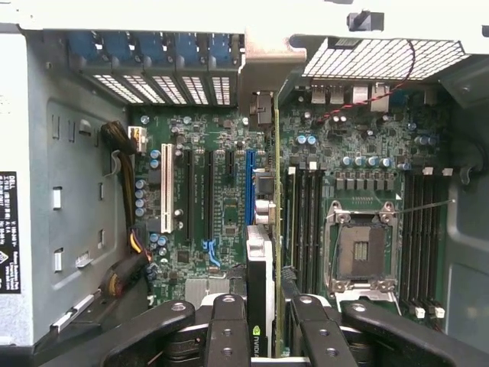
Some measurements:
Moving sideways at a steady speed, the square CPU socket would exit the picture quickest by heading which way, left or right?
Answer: right
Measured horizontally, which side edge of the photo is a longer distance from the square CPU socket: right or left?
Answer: left
